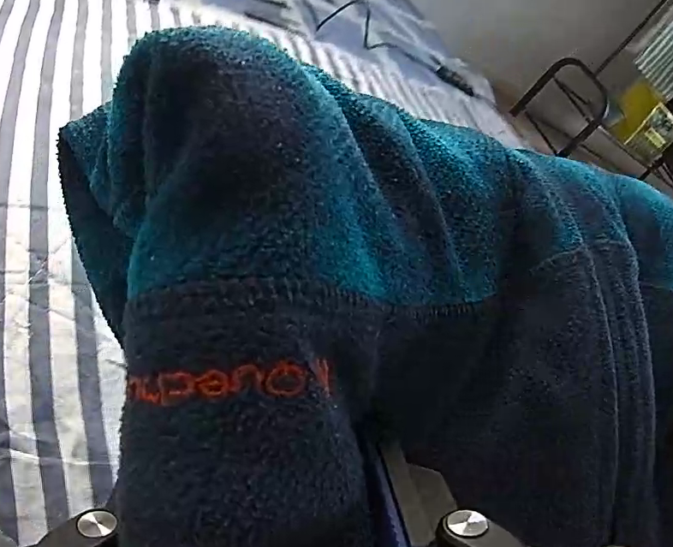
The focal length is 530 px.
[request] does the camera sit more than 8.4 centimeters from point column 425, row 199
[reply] Yes
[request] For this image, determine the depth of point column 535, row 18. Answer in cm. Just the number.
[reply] 195.3
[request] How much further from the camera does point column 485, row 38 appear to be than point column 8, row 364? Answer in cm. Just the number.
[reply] 179.2
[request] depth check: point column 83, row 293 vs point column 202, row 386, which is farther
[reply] point column 83, row 293
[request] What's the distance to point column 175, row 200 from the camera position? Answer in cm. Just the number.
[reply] 8.6
